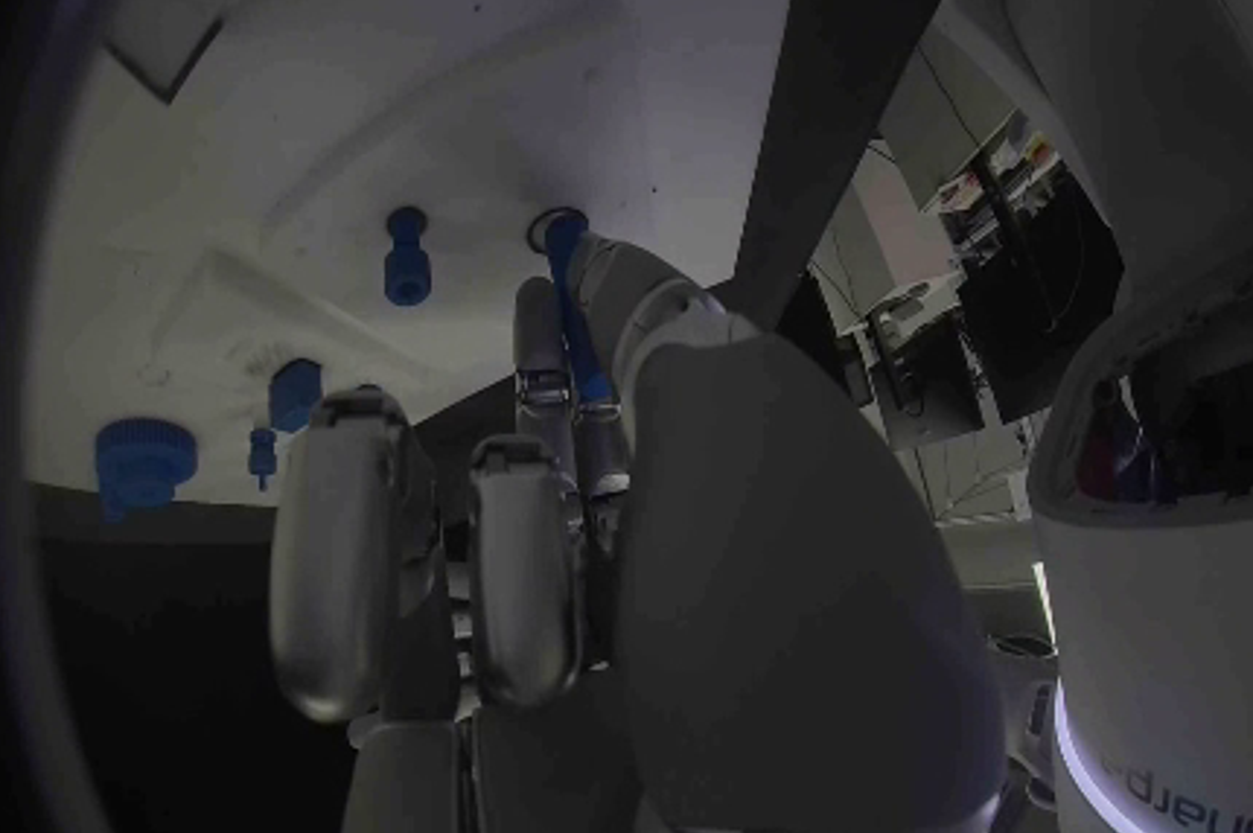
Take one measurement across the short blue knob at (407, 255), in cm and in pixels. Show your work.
Physical span: about 2.4 cm
Opposite edges: (407, 208), (407, 307)
Apparent span = 307 - 208 = 99 px
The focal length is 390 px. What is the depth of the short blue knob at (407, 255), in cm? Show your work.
Depth = focal length * physical span / apparent span = 390 * 2.4 / 99 = 9.5 cm
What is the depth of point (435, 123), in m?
0.07
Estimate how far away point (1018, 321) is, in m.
0.79
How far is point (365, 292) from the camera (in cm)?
10.8
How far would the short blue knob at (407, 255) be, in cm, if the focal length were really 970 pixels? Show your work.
Depth = focal length * physical span / apparent span = 970 * 2.4 / 99 = 23.5 cm
